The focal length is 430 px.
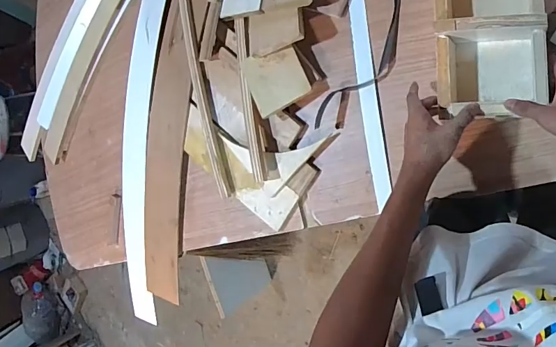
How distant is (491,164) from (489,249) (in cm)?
18.3

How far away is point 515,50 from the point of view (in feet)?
1.713

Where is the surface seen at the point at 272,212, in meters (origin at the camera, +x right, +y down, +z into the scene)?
(-0.011, 0.066, 0.753)

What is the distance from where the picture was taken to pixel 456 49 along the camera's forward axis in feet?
1.874

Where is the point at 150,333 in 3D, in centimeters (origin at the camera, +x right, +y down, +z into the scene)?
(-70.2, 76.0, 201.1)

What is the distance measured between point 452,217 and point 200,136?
101.1 cm

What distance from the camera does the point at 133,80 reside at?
0.877 meters

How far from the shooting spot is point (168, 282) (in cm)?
89.0

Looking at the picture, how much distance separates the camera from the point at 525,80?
0.519 meters

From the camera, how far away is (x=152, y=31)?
0.832 m

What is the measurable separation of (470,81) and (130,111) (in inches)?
26.86

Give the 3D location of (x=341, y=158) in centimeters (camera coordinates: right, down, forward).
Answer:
(10.3, -2.4, 69.4)

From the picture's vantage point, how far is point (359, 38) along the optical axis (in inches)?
25.97

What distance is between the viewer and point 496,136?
57.6 cm

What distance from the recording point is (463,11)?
56.5 cm
